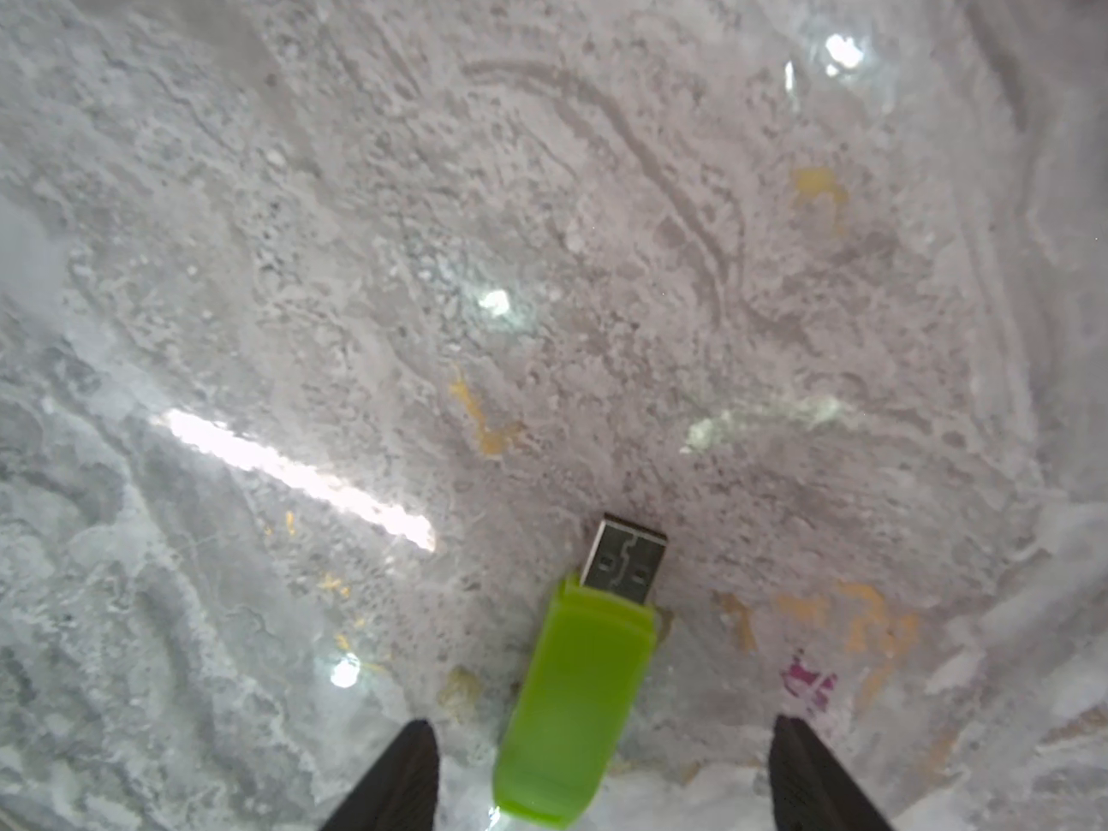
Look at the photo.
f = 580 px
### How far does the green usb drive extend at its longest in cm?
5.5cm

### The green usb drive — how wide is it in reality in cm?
1.8cm

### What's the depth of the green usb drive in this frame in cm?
9.8cm

